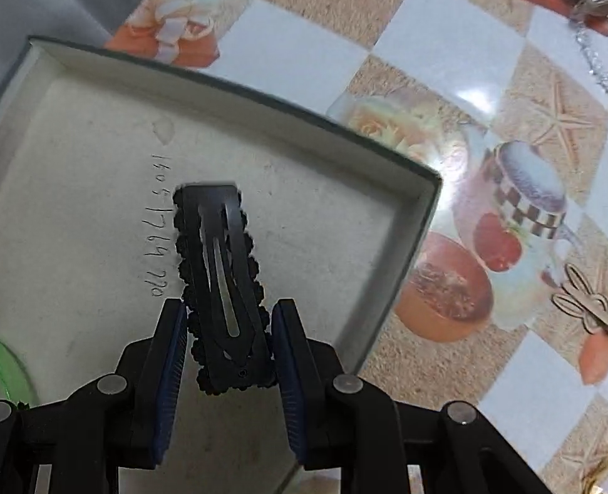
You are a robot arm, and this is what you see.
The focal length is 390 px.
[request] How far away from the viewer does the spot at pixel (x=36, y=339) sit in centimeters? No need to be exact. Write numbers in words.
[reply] sixteen centimetres
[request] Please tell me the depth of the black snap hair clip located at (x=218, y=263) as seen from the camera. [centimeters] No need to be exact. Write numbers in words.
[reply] twelve centimetres
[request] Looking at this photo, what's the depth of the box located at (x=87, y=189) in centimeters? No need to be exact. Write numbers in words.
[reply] sixteen centimetres
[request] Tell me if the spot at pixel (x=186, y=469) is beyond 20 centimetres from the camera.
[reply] nope
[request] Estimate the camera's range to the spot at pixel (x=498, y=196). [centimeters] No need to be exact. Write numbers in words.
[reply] sixteen centimetres
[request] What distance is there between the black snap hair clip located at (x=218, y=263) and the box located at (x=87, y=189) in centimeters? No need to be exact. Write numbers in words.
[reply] nine centimetres
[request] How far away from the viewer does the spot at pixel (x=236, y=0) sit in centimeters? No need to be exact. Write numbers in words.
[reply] seventeen centimetres
